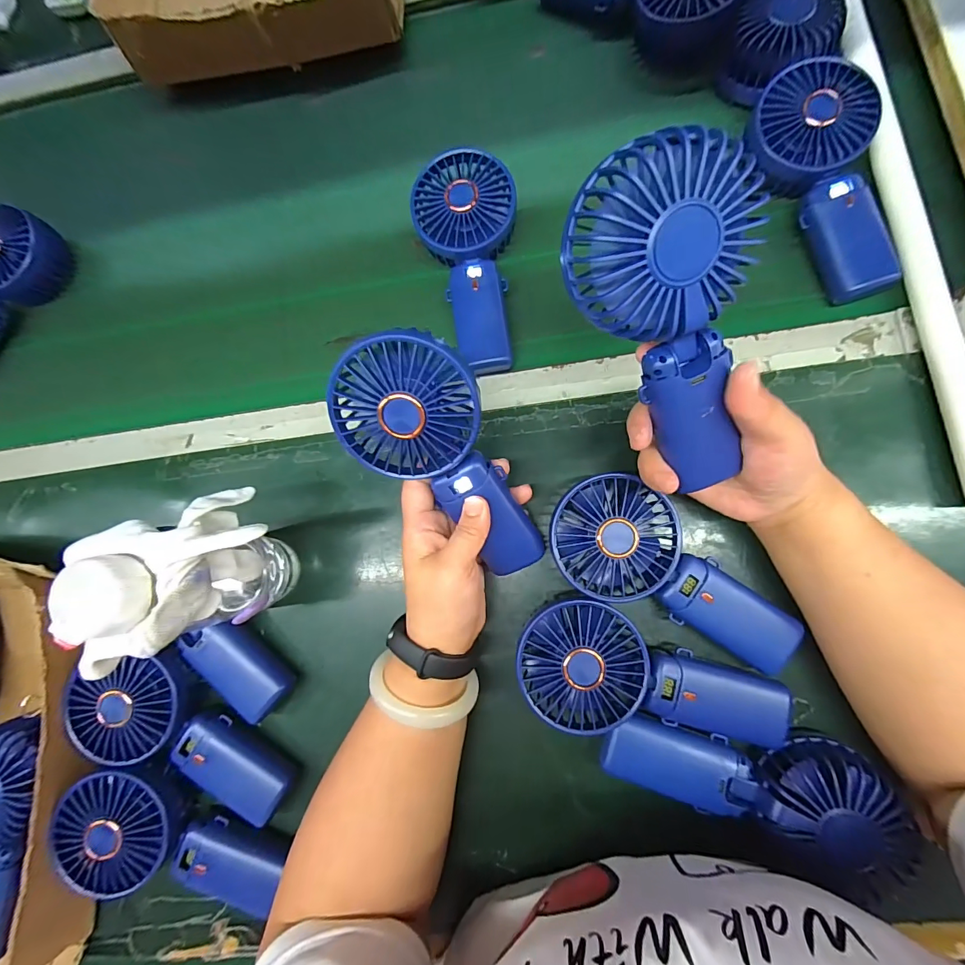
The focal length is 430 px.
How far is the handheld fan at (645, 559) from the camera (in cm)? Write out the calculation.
Edge pixels: (559, 501), (789, 660)
Real size ≈ 20.0 cm
Apparent size = sqrt((789 - 559)^2 + (660 - 501)^2) = 280 px
Depth = focal length * real size / apparent size = 430 * 20.0 / 280 = 30.7 cm
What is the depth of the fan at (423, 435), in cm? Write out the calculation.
Edge pixels: (331, 373), (544, 551)
Real size ≈ 18.1 cm
Apparent size = sqrt((544 - 331)^2 + (551 - 373)^2) = 278 px
Depth = focal length * real size / apparent size = 430 * 18.1 / 278 = 28.0 cm
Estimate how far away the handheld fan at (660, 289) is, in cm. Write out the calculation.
Edge pixels: (718, 128), (681, 493)
Real size ≈ 19.3 cm
Apparent size = sqrt((718 - 681)^2 + (493 - 128)^2) = 367 px
Depth = focal length * real size / apparent size = 430 * 19.3 / 367 = 22.6 cm
